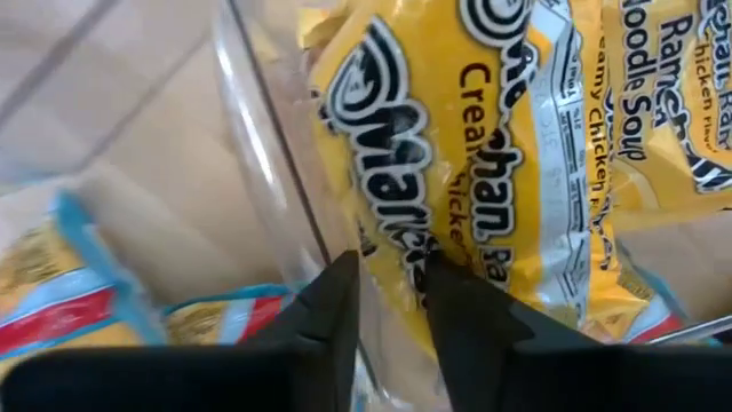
What is the current distance between the fingertips and the yellow Maruchan noodle packet seen at (667,34) in m? Answer: 0.112
